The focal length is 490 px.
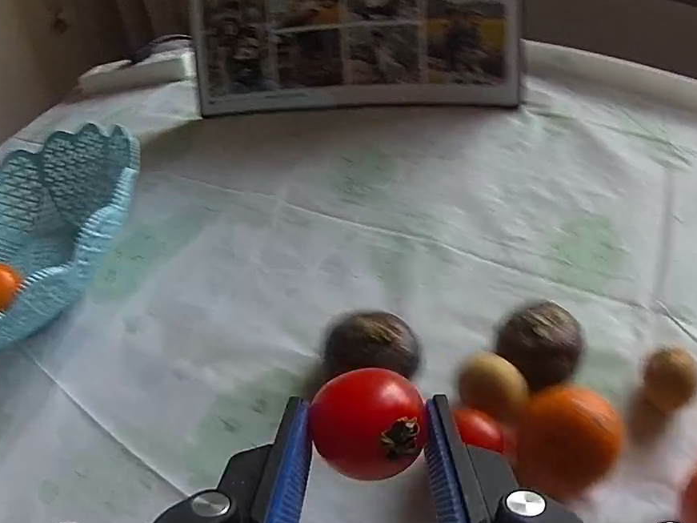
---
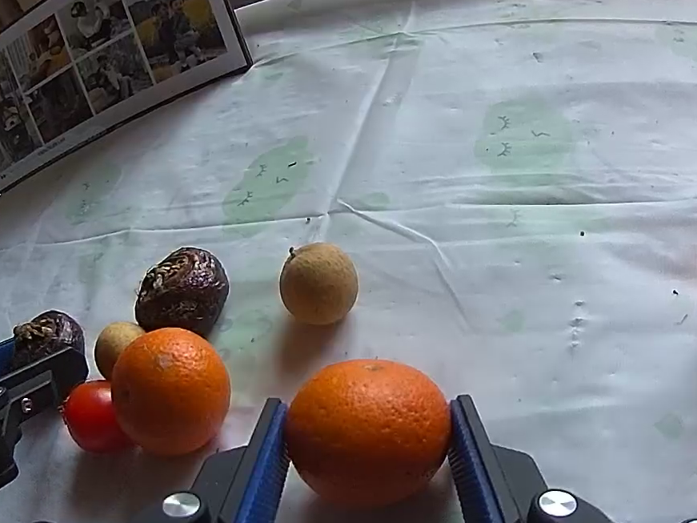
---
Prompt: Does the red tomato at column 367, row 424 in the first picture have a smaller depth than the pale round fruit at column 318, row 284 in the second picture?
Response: yes

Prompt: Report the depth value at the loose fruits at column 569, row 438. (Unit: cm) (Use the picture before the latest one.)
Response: around 14.6 cm

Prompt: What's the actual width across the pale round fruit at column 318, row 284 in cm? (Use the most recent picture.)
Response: around 2.6 cm

